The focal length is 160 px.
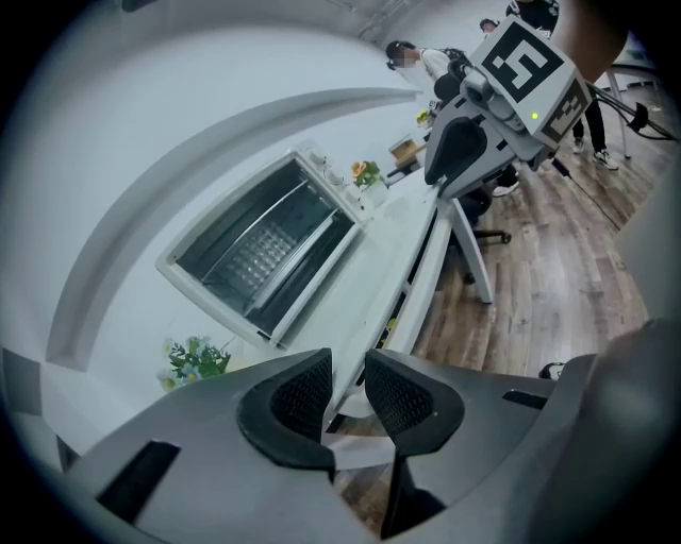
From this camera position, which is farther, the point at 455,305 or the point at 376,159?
the point at 376,159

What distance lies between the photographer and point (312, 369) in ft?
0.249

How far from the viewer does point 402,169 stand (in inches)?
41.92

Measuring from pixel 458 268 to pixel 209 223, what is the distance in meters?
1.300

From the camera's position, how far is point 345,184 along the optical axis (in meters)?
0.366

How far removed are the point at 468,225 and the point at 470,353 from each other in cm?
60.3

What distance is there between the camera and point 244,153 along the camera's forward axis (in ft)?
2.035

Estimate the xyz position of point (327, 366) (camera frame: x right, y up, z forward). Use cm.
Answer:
(-1.1, -5.9, 9.1)

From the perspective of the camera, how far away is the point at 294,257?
317mm

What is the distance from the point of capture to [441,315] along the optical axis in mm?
881

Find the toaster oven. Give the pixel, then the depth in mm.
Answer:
(265, 250), 489 mm

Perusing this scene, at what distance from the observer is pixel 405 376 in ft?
0.204

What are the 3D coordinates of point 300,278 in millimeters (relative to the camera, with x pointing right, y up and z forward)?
(-92, -16, 328)

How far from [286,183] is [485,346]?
1.024 meters

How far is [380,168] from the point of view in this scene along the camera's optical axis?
1155 millimetres

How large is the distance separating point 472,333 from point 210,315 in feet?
3.367

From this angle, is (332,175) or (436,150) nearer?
(436,150)

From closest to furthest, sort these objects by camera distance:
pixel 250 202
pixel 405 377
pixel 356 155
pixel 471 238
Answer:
pixel 405 377 → pixel 250 202 → pixel 471 238 → pixel 356 155
